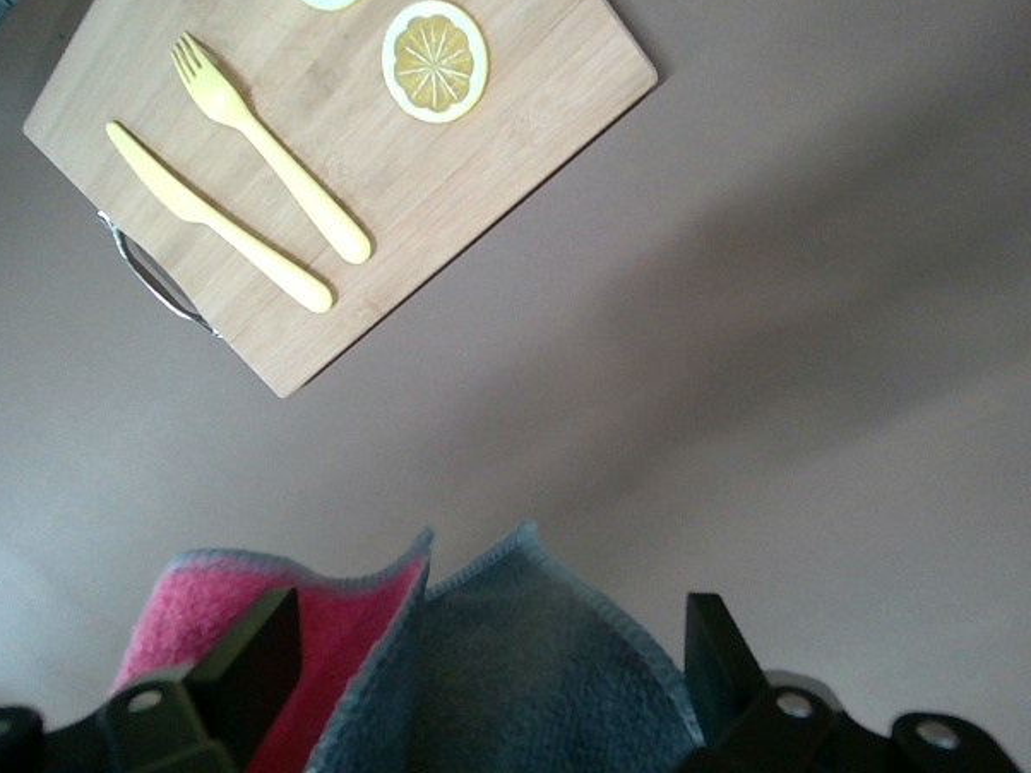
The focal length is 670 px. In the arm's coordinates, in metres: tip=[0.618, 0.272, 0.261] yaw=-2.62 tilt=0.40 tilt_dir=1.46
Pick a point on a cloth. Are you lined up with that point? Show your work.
Cloth: pixel (506, 665)
Where the gripper would land: (626, 282)
Error right in the image ≈ -0.002 m
Error up in the image ≈ -0.031 m
Image right, in the arm's axes = (cos(yaw), sin(yaw)) = (cos(-2.62), sin(-2.62)) = (-0.867, -0.498)
Image up, in the arm's axes = (-sin(yaw), cos(yaw)) = (0.498, -0.867)
Move = error right × image right + error up × image up = -0.002 × (-0.867, -0.498) + (-0.031) × (0.498, -0.867) = (-0.014, 0.028) m
Goal = tip + move = (0.618, 0.272) + (-0.014, 0.028) = (0.604, 0.300) m
Length of the move = √((-0.014)² + 0.028²) = 0.031 m
Lined up (within 0.02 m)? 0.031 ≥ 0.02, so no
